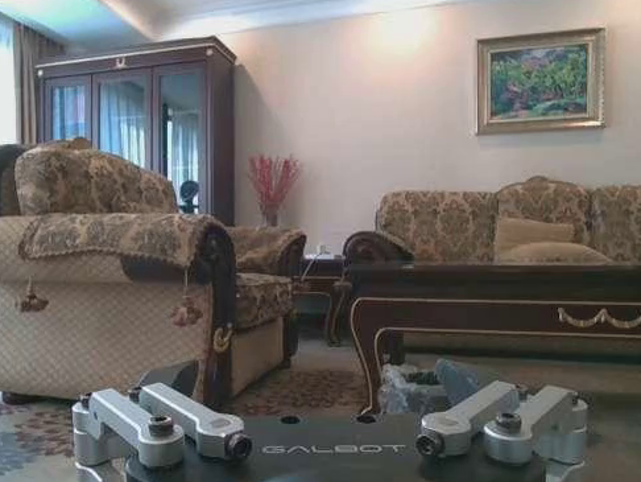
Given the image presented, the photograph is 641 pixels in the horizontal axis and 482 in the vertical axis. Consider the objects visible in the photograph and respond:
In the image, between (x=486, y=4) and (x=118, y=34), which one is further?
(x=118, y=34)

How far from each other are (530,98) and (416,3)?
3.491ft

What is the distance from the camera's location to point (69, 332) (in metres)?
1.707

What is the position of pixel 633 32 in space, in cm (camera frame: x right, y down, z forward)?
(202.0, -134.8, 348.8)

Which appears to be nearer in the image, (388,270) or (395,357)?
(388,270)

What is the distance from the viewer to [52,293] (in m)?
1.719

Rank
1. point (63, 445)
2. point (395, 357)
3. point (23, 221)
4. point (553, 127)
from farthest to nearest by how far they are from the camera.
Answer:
point (553, 127) → point (395, 357) → point (23, 221) → point (63, 445)

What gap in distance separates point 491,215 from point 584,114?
3.148ft

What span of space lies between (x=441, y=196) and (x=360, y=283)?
6.400ft

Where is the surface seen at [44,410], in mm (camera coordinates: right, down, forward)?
(-961, 588, 1733)

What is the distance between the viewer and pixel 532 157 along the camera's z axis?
11.820 feet

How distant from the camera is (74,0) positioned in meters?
3.564

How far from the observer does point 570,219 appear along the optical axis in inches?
127.86

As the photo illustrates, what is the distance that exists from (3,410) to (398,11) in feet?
11.498

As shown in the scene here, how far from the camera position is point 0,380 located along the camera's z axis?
175.3 centimetres

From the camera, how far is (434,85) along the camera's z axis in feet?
12.327

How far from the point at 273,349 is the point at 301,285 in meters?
0.535

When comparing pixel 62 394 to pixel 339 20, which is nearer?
pixel 62 394

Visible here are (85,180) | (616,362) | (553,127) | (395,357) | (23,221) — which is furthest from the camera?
(553,127)

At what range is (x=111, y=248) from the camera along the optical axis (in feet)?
4.984

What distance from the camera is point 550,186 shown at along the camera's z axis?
3.358 meters

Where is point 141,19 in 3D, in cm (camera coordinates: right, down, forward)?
(-143.1, -177.4, 409.3)

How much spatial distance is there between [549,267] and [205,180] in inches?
105.37
